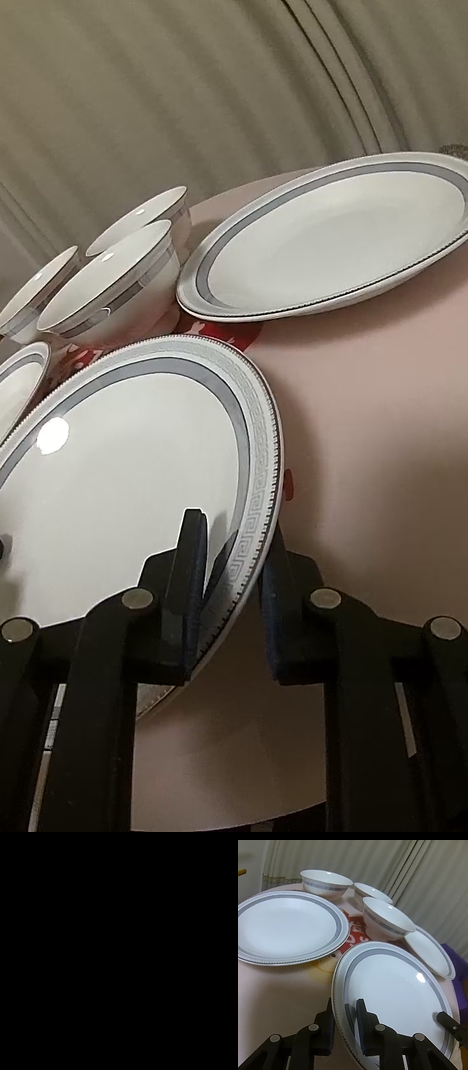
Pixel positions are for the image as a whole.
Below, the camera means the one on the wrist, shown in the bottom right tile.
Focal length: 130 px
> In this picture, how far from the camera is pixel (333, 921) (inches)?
9.6 inches.
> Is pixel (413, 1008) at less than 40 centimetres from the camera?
Yes.
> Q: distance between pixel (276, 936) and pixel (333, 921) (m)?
0.108 metres.
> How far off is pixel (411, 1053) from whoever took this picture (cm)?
5.6 centimetres.
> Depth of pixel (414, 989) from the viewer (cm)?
18.4 centimetres.
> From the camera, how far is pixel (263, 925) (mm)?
185 millimetres.
